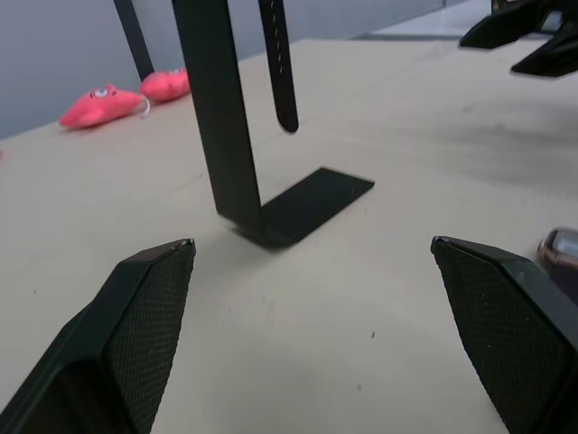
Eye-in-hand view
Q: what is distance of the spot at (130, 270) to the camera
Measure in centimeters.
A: Approximately 7.3cm.
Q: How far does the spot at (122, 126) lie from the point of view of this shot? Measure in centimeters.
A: Approximately 51.2cm.
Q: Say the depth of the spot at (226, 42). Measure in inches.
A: Approximately 6.5in.
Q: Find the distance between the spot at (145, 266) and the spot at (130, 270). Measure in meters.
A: Approximately 0.003m.
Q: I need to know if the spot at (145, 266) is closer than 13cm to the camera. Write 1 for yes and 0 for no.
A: 1
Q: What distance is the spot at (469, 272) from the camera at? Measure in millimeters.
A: Approximately 83mm.
